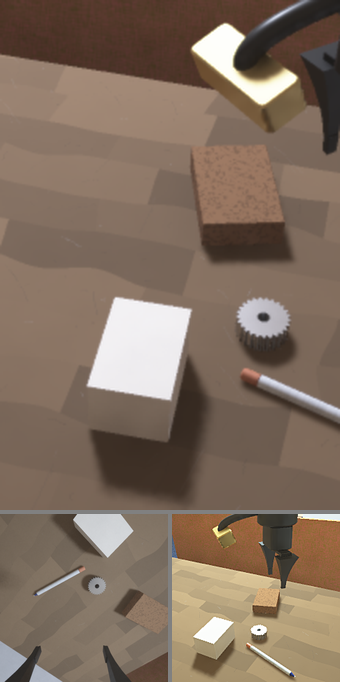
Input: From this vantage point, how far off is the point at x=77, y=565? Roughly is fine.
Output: Approximately 26 cm.
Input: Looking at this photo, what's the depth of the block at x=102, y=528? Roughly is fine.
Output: Approximately 19 cm.
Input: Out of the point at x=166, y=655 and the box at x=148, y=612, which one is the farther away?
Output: The point at x=166, y=655.
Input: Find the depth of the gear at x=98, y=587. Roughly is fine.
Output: Approximately 26 cm.
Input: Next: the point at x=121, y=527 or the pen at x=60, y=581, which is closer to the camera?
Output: The point at x=121, y=527.
